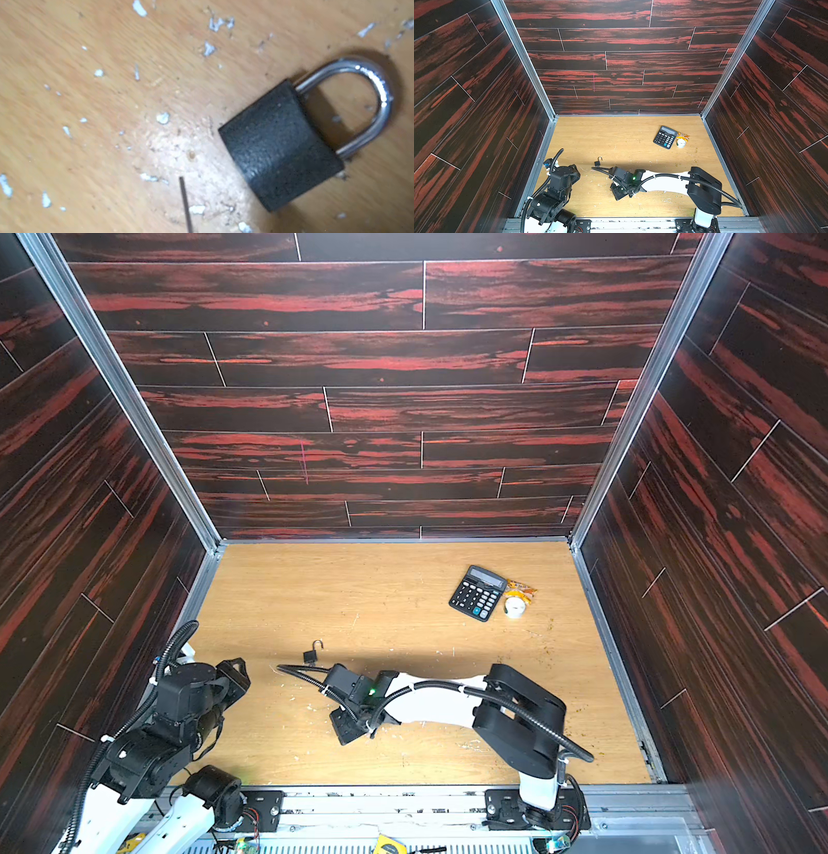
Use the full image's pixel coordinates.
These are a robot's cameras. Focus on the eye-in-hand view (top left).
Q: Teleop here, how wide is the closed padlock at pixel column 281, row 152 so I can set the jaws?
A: 31 mm.
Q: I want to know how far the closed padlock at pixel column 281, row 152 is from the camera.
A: 108 mm.
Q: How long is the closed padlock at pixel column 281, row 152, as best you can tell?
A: 50 mm.
